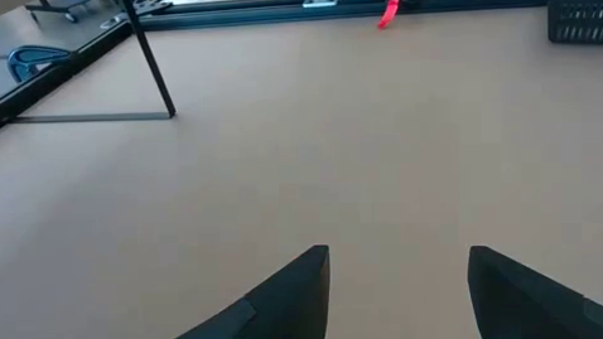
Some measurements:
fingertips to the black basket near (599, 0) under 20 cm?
Nope
